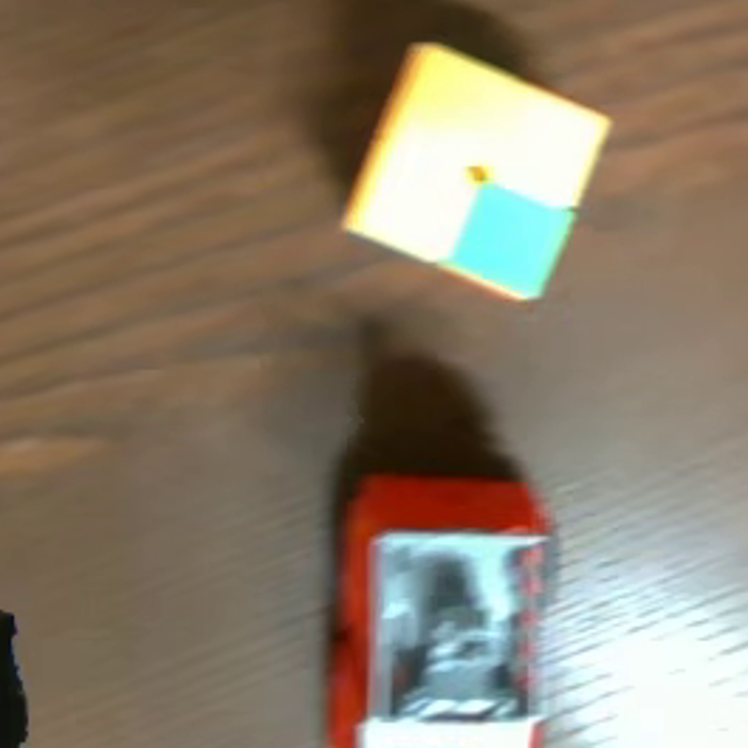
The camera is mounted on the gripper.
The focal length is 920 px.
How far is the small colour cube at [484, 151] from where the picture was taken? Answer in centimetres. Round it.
22 centimetres

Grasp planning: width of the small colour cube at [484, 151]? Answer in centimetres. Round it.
5 centimetres

